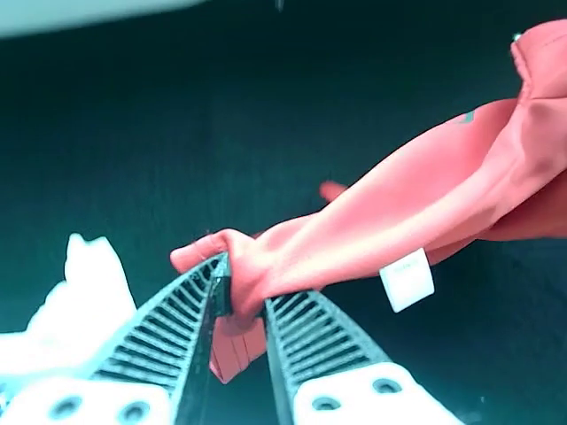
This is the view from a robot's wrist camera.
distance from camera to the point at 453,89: 375 millimetres
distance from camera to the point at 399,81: 389 millimetres
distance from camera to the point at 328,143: 379 millimetres
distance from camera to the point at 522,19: 392 millimetres
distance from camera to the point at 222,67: 429 millimetres
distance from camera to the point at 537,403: 278 millimetres
